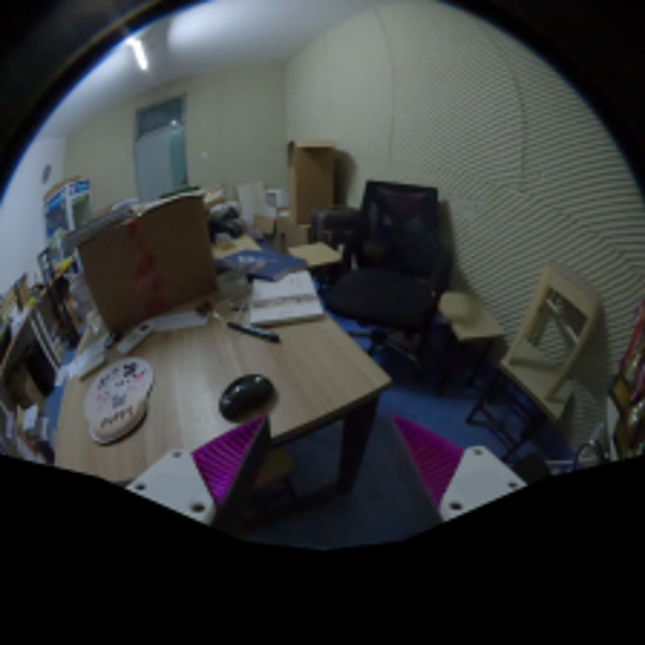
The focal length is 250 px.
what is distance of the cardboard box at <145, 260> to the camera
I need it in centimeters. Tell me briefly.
The cardboard box at <145, 260> sits 56.2 centimetres from the camera.
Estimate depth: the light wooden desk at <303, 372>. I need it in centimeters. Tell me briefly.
The distance between the lens and the light wooden desk at <303, 372> is 46.6 centimetres.
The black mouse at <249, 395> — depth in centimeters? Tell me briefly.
From the lens, the black mouse at <249, 395> is about 39.2 centimetres away.
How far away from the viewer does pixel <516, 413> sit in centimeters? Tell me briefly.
Looking through the camera, pixel <516, 413> is about 101.4 centimetres away.
